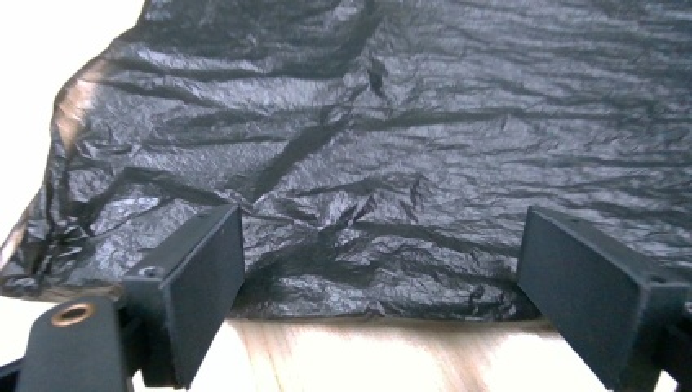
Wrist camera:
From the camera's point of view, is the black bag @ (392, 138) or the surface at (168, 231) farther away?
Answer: the black bag @ (392, 138)
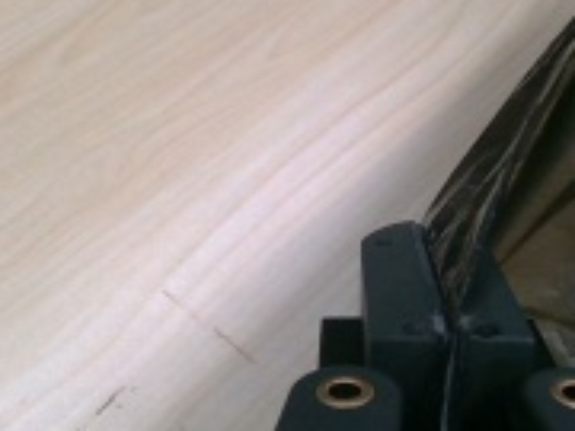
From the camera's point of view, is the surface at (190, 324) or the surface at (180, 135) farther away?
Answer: the surface at (180, 135)
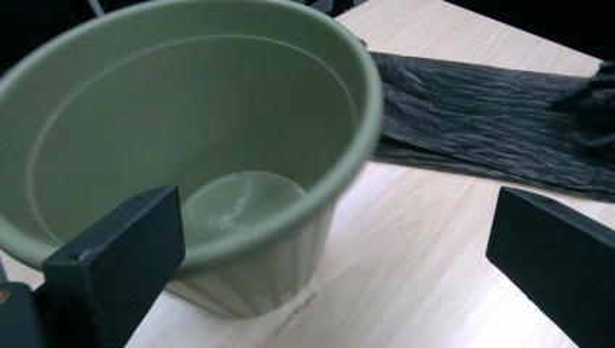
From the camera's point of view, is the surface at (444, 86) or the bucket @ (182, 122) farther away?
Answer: the surface at (444, 86)
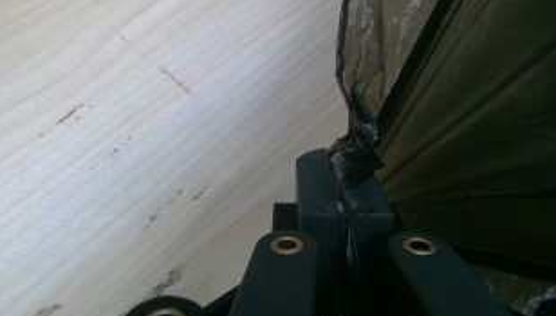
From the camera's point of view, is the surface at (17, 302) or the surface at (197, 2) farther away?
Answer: the surface at (197, 2)
